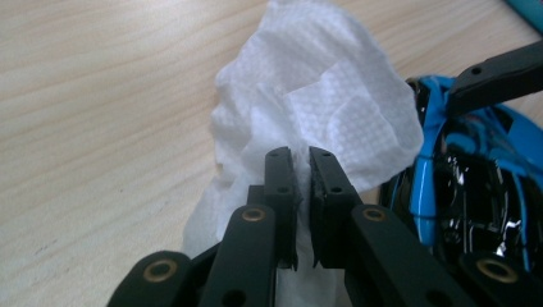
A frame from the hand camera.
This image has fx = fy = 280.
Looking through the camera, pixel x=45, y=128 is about 4.3in away.
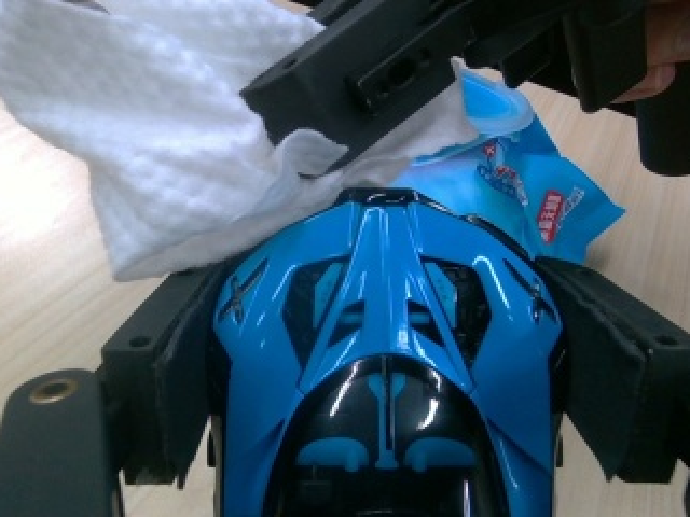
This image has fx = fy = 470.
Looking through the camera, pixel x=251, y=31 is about 3.5in away.
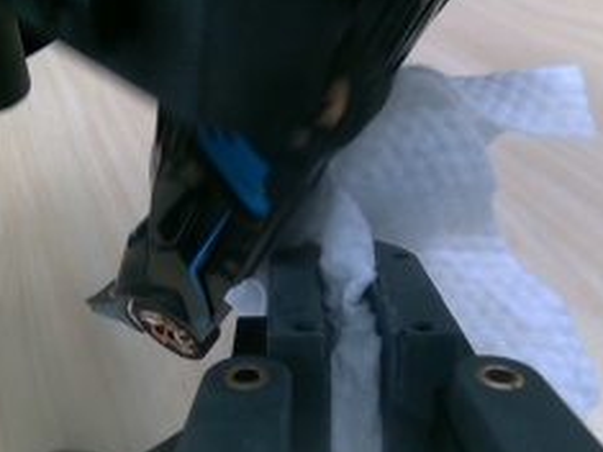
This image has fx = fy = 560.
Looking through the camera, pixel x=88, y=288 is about 9.6in away.
